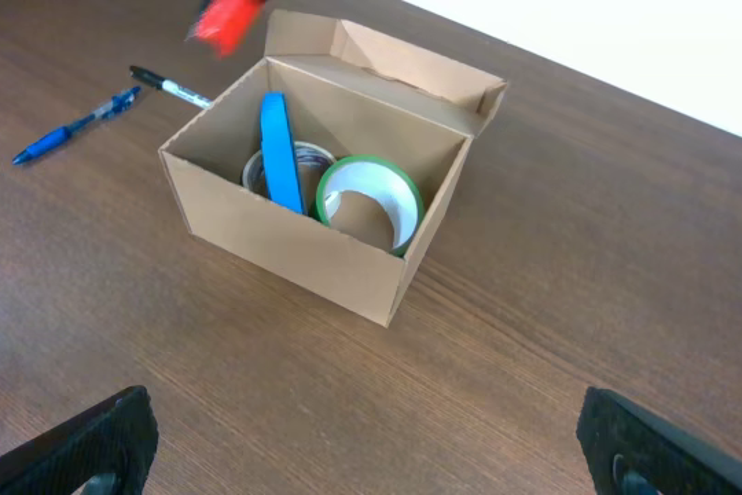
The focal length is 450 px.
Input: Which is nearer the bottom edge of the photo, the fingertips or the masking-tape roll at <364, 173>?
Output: The fingertips are closer to the bottom edge than the masking-tape roll at <364, 173>.
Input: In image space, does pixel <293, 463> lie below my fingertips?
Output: Yes.
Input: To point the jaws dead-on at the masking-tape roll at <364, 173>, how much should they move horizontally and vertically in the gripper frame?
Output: Shift 0.7 cm left and 2.9 cm down.
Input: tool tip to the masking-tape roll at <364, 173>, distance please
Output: 29.6 cm away.
